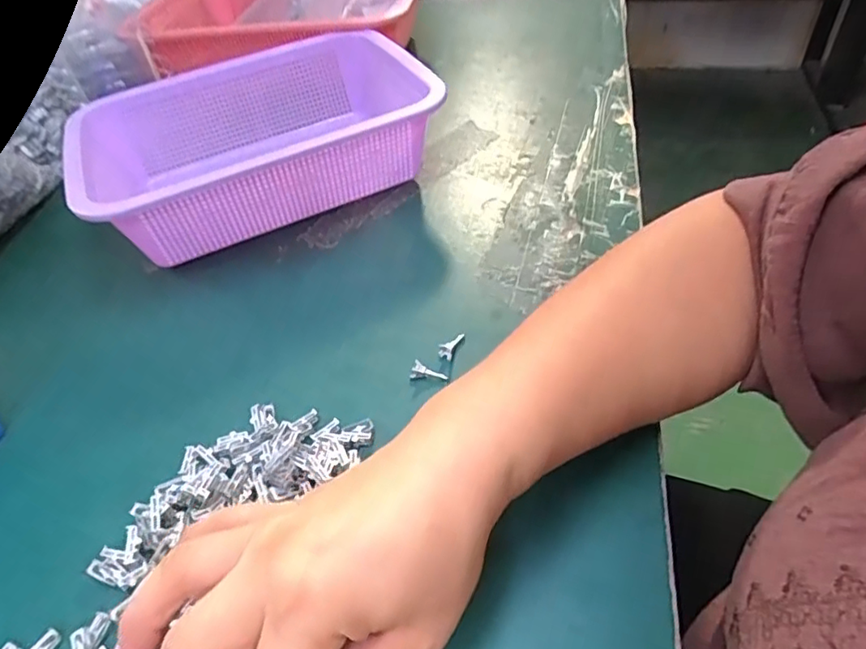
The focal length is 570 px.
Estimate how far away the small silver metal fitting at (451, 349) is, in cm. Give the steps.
Endpoints: (462, 333), (445, 360)
Physical size: about 1.9 cm
Apparent size = sqrt((462 - 445)^2 + (360 - 333)^2) = 32 px
Distance from the camera = focal length * physical size / apparent size = 570 * 1.9 / 32 = 33.8 cm
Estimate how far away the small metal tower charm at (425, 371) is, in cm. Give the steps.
Endpoints: (409, 376), (448, 378)
Physical size: about 2.2 cm
Apparent size = sqrt((448 - 409)^2 + (378 - 376)^2) = 39 px
Distance from the camera = focal length * physical size / apparent size = 570 * 2.2 / 39 = 32.2 cm
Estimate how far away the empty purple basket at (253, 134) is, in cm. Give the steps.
Endpoints: (65, 205), (445, 88)
Physical size: about 31.8 cm
Apparent size = sqrt((445 - 65)^2 + (205 - 88)^2) = 398 px
Distance from the camera = focal length * physical size / apparent size = 570 * 31.8 / 398 = 45.5 cm
